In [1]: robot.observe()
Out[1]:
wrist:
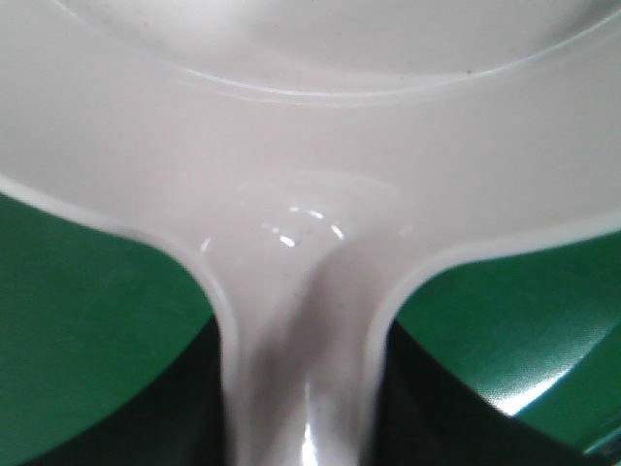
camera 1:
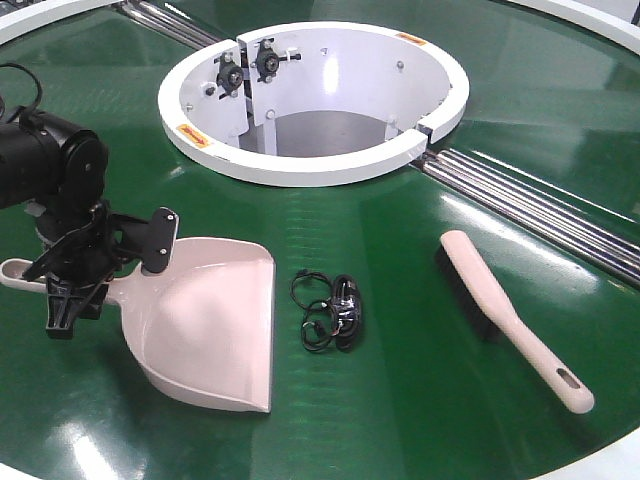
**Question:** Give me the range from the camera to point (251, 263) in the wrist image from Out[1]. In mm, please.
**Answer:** 111

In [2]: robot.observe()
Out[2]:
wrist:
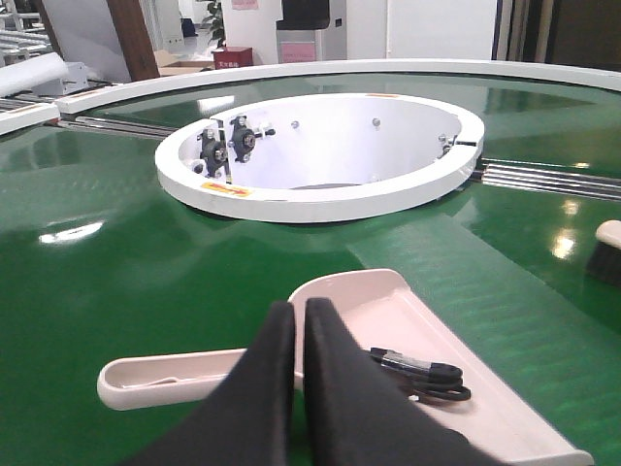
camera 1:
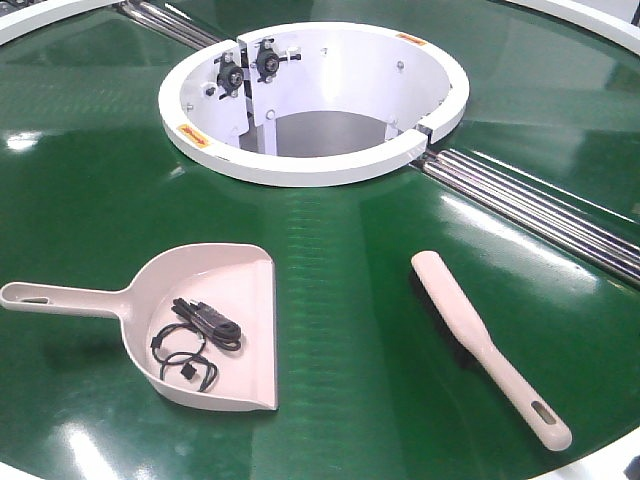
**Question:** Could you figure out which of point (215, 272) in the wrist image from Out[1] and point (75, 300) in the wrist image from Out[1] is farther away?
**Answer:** point (75, 300) in the wrist image from Out[1]

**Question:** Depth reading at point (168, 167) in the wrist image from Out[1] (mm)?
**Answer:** 115

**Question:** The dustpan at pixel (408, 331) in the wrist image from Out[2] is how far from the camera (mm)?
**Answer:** 436

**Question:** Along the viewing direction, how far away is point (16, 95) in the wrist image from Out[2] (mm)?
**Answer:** 1684

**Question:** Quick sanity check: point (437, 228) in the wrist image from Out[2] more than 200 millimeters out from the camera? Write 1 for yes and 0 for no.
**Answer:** 1

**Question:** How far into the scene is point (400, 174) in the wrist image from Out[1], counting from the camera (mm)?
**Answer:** 116

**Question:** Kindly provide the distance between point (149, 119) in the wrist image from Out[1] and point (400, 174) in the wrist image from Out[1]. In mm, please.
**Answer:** 63

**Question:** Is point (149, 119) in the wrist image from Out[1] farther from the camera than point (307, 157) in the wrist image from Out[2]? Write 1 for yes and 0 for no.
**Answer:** 0

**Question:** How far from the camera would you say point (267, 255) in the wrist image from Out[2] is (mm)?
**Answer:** 576

